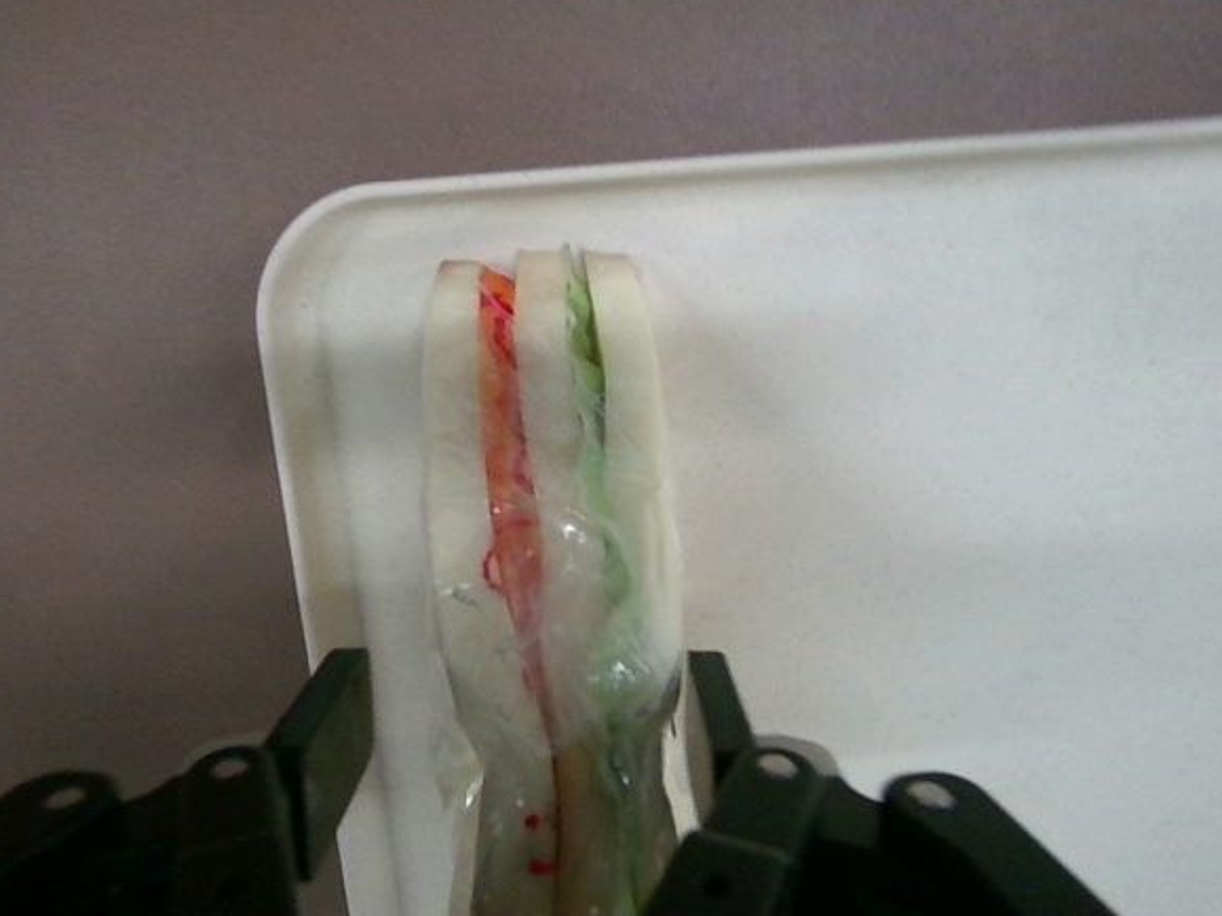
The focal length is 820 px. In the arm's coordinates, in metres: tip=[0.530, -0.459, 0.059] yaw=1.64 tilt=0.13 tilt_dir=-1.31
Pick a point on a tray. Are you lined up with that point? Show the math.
Tray: pixel (965, 454)
Where the gripper would land: (531, 682)
Gap right in the picture: about 0.097 m
Gap up in the picture: about 0.035 m
Picture right, in the arm's axes = (cos(yaw), sin(yaw)) = (cos(1.64), sin(1.64)) = (-0.069, 0.998)
Picture up, in the arm's axes = (-sin(yaw), cos(yaw)) = (-0.998, -0.069)
Move = gap right * picture right + gap up * picture up = 0.097 * (-0.069, 0.998) + 0.035 * (-0.998, -0.069) = (-0.042, 0.094) m
Goal = tip + move = (0.530, -0.459) + (-0.042, 0.094) = (0.488, -0.365) m
Length of the move = sqrt((-0.042)^2 + 0.094^2) = 0.103 m
Lined up (within 0.02 m)? 0.103 >= 0.02, so no
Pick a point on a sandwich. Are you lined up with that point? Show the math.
Sandwich: pixel (551, 579)
Where the gripper would land: (531, 682)
Gap right in the picture: about 0.006 m
Gap up in the picture: about 0.026 m
Picture right, in the arm's axes = (cos(yaw), sin(yaw)) = (cos(1.64), sin(1.64)) = (-0.069, 0.998)
Picture up, in the arm's axes = (-sin(yaw), cos(yaw)) = (-0.998, -0.069)
Move = gap right * picture right + gap up * picture up = 0.006 * (-0.069, 0.998) + 0.026 * (-0.998, -0.069) = (-0.026, 0.004) m
Goal = tip + move = (0.530, -0.459) + (-0.026, 0.004) = (0.504, -0.455) m
Length of the move = sqrt((-0.026)^2 + 0.004^2) = 0.026 m
Lined up (within 0.02 m)? 0.026 >= 0.02, so no
